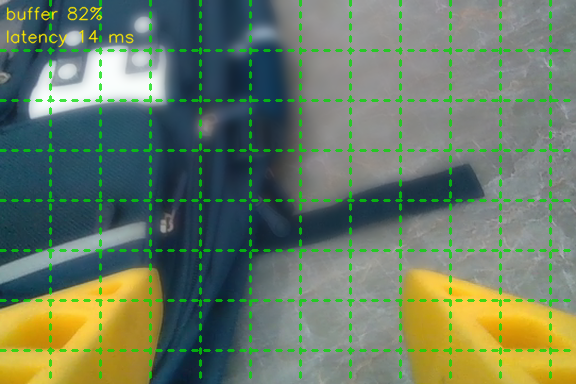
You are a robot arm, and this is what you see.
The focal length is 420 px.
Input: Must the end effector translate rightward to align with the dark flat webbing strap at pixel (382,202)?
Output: Yes
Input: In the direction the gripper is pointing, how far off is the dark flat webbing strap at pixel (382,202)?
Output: Around 0.169 meters
